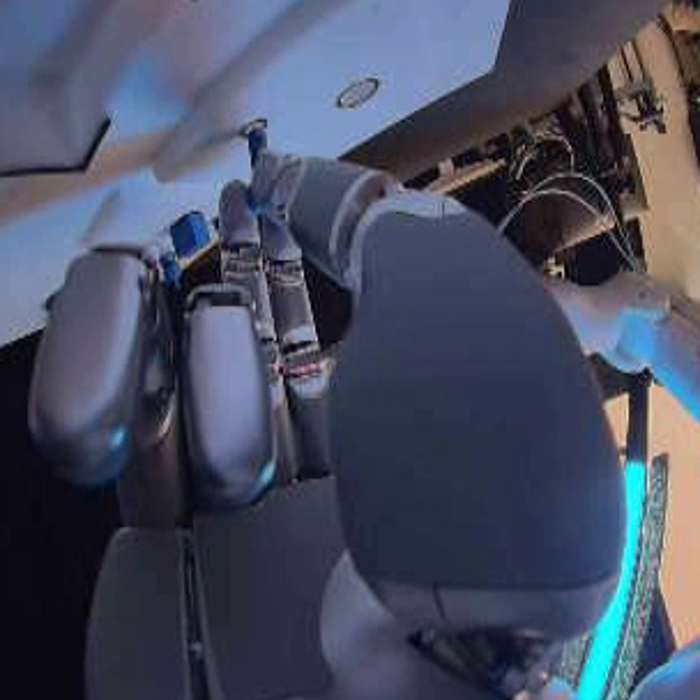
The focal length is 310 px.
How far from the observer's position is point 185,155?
0.11m

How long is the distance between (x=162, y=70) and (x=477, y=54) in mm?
174

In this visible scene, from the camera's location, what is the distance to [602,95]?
367mm

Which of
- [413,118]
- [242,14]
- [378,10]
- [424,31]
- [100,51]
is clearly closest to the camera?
[100,51]

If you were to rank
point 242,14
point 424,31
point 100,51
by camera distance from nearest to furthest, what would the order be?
point 100,51, point 242,14, point 424,31

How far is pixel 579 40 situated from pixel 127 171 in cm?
31.9

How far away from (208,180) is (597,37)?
330 millimetres

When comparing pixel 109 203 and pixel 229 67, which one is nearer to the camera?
pixel 229 67

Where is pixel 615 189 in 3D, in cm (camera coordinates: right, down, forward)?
(50.0, -21.9, 41.6)

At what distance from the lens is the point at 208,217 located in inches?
7.51

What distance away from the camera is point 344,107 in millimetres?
136

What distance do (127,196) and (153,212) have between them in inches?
1.13

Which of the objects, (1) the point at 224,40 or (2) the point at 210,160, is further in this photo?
(2) the point at 210,160

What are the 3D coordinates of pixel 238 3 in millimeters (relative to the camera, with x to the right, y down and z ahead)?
(-28, -67, 53)

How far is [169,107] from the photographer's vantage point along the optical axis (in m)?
0.08

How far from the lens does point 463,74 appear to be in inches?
6.52

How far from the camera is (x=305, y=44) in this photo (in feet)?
0.26

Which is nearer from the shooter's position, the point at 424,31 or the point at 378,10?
the point at 378,10

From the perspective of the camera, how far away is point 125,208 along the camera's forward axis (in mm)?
118

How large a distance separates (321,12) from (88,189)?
10.2 cm

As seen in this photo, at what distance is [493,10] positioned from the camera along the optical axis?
0.326ft

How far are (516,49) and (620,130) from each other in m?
0.46

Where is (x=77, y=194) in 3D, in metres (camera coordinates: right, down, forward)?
(-0.107, -0.044, 0.086)
